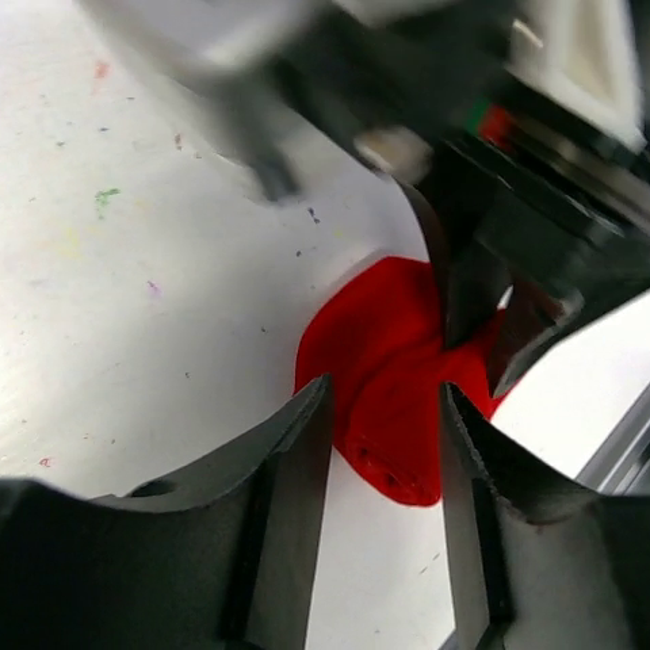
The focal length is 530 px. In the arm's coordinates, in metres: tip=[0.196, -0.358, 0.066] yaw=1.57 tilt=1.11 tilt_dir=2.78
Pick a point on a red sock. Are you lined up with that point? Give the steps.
Red sock: pixel (373, 337)
Spot straight below the gripper: (302, 389)
Offset right in the image ≈ 0.022 m
Offset up in the image ≈ 0.019 m
Image right, in the arm's axes = (cos(yaw), sin(yaw)) = (cos(1.57), sin(1.57)) = (0.001, 1.000)
Image up, in the arm's axes = (-sin(yaw), cos(yaw)) = (-1.000, 0.001)
Move = offset right × image right + offset up × image up = 0.022 × (0.001, 1.000) + 0.019 × (-1.000, 0.001) = (-0.019, 0.022) m
Target = tip + move = (0.196, -0.358) + (-0.019, 0.022) = (0.177, -0.336) m
Distance to move = √((-0.019)² + 0.022²) = 0.029 m
Lined up (within 0.02 m)? 0.029 ≥ 0.02, so no
